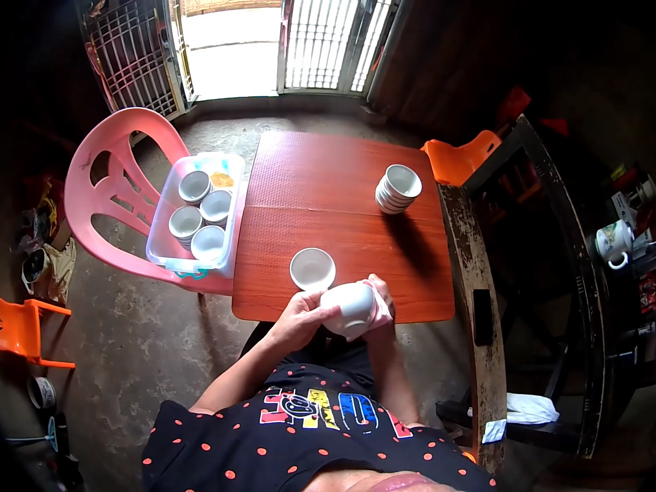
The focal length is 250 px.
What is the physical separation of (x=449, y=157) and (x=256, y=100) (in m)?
1.281

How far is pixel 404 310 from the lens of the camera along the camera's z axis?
0.597 metres

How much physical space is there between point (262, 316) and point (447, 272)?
1.670ft

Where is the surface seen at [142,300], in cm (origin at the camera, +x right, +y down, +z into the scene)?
(-92.6, 26.8, 98.7)

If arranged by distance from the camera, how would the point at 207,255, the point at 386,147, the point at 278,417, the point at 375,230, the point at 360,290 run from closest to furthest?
the point at 278,417 → the point at 360,290 → the point at 207,255 → the point at 375,230 → the point at 386,147

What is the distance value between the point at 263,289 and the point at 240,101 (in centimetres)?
143.4

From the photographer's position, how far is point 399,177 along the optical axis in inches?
23.61

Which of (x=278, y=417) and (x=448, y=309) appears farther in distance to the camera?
(x=448, y=309)

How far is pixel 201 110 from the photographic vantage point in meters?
1.360

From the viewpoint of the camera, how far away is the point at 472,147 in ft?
3.857

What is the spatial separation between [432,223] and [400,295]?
0.242 meters

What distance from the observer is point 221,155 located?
2.143ft

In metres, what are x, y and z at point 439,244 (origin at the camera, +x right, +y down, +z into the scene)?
(0.326, -0.004, 0.688)

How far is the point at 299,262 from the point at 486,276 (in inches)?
23.86

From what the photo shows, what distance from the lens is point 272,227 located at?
2.092 feet

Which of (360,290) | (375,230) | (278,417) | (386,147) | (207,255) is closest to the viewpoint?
(278,417)

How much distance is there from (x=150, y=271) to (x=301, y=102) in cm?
139.7

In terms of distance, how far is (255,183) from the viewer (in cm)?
67.8

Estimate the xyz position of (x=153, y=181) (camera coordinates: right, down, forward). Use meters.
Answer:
(-1.186, -0.434, 1.370)

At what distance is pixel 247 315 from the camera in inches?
21.43

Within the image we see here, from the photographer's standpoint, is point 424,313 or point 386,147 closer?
point 424,313

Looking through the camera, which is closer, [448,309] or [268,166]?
[448,309]

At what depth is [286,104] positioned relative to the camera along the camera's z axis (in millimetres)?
1481
